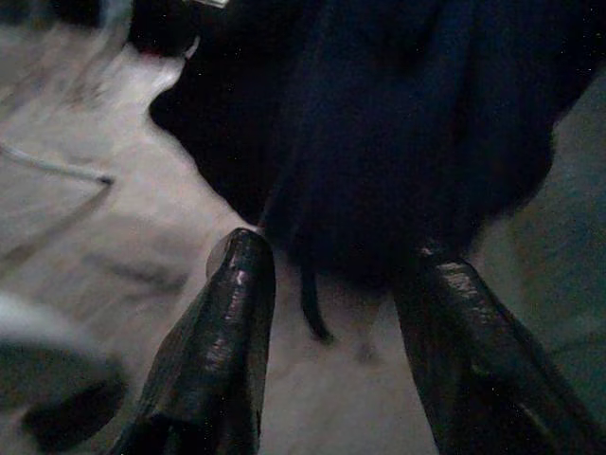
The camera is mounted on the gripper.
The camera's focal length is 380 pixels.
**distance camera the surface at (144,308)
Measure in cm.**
80.5 centimeters from the camera.

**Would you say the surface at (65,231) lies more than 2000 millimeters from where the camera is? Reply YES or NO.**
NO.

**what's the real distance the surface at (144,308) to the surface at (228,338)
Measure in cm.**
Somewhere around 83.0 centimeters.

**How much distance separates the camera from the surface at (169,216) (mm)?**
The depth is 933 millimeters.

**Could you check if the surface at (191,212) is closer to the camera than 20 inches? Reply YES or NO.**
NO.

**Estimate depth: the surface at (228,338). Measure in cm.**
5.9 centimeters.

